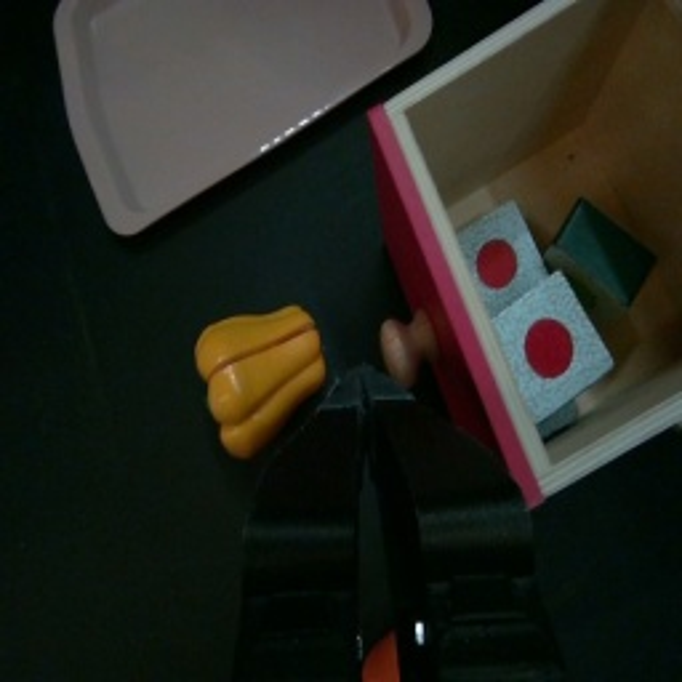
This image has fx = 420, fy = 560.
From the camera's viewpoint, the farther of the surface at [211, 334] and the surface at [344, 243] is the surface at [344, 243].
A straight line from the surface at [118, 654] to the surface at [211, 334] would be 0.136 m long.
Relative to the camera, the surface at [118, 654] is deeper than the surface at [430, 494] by 0.138 m.
